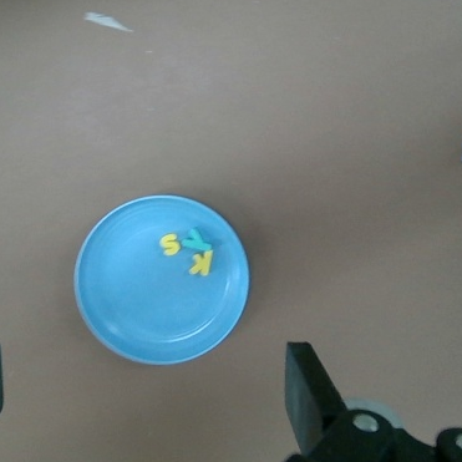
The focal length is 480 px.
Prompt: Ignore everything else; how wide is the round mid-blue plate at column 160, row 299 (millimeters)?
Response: 198

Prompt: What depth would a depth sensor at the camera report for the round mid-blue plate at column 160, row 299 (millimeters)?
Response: 568

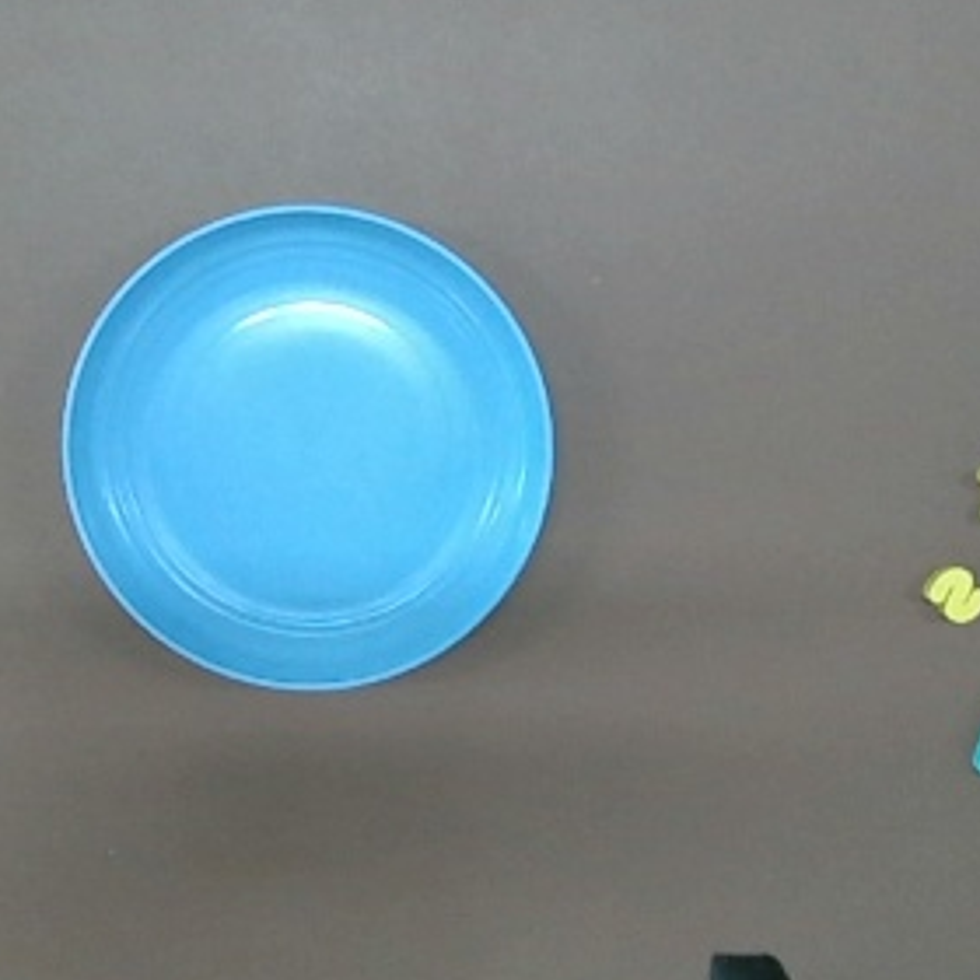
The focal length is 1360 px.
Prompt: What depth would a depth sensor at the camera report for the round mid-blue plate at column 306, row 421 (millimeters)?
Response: 564

